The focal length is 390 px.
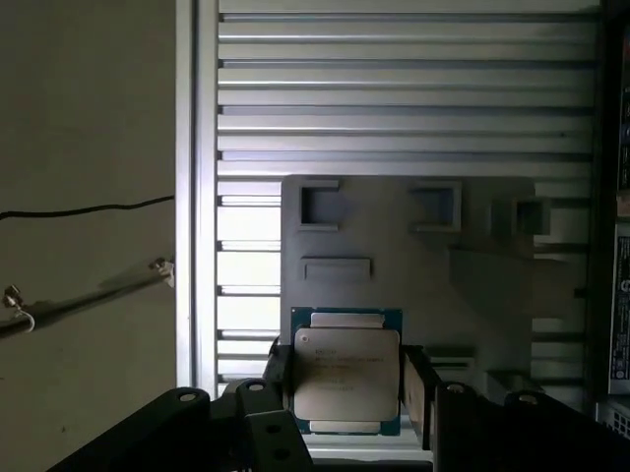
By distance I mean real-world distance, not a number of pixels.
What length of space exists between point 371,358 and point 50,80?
1401 mm

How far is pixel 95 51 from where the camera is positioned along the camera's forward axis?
115.5cm

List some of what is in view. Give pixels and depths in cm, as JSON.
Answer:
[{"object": "cpu", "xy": [346, 372], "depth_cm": 15.5}]

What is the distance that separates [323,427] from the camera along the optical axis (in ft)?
0.515

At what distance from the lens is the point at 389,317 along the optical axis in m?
0.167

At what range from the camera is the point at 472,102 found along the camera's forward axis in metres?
0.335

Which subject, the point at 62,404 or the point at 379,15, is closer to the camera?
the point at 379,15

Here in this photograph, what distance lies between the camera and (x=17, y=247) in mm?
1170

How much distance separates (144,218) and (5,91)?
567 mm

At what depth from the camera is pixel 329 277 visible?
33.0 centimetres

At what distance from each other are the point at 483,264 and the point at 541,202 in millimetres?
87

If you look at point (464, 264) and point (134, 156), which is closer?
point (464, 264)

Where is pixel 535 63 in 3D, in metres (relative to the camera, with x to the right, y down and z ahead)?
(0.189, -0.153, 0.332)

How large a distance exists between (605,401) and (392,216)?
235mm

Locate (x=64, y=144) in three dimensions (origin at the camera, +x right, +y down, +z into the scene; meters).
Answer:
(-0.758, -0.292, 1.161)

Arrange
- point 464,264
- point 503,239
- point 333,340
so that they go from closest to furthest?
point 333,340, point 464,264, point 503,239

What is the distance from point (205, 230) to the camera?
0.342 metres

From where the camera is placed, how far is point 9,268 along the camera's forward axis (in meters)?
1.174
